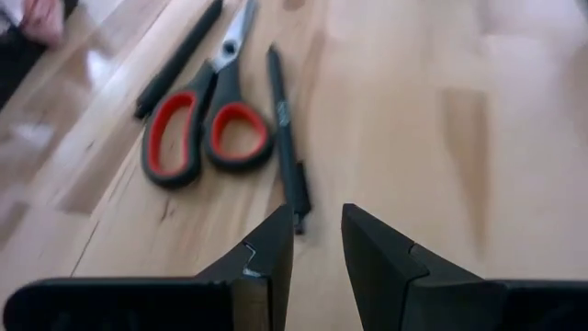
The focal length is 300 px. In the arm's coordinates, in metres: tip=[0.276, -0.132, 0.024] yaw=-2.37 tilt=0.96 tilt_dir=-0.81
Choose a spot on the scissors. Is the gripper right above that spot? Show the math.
Scissors: at (207, 130)
Going straight down, the gripper lands at: (317, 255)
Gap right in the picture: about -0.062 m
Gap up in the picture: about 0.070 m
Picture right, in the arm's axes = (cos(yaw), sin(yaw)) = (cos(-2.37), sin(-2.37)) = (-0.717, -0.697)
Picture up, in the arm's axes = (-sin(yaw), cos(yaw)) = (0.697, -0.717)
Move = gap right * picture right + gap up * picture up = -0.062 * (-0.717, -0.697) + 0.070 * (0.697, -0.717) = (0.093, -0.007) m
Goal = tip + move = (0.276, -0.132) + (0.093, -0.007) = (0.369, -0.139) m
Length of the move = sqrt(0.093^2 + (-0.007)^2) = 0.093 m
Lined up (within 0.02 m)? 0.093 >= 0.02, so no
